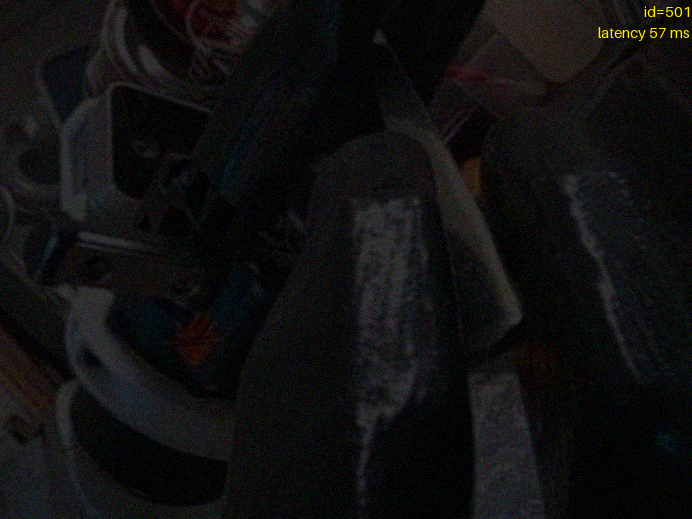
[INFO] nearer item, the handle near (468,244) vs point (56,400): the handle near (468,244)
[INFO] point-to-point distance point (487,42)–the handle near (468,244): 27.8 in
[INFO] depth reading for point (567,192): 2.8 in
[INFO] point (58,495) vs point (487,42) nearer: point (58,495)
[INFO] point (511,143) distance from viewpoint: 3.5 in
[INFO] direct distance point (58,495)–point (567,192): 7.1 in
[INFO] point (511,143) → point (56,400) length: 7.1 in
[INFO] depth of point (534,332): 2.9 in
